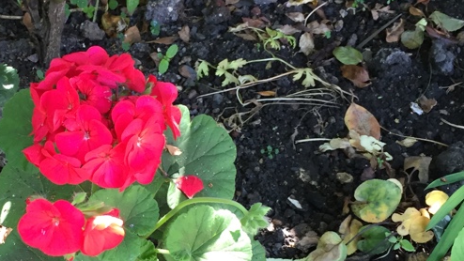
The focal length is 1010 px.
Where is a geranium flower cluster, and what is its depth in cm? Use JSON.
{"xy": [100, 121], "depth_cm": 66.2}
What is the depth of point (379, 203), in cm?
88.5
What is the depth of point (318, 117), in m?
0.98
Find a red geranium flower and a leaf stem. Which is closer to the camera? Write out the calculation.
Red geranium flower: pixel (52, 226), depth ~ 67.4 cm
Leaf stem: pixel (193, 203), depth ~ 74.8 cm
Compare the depths: 67.4 < 74.8
Answer: red geranium flower
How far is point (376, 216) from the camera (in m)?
0.88
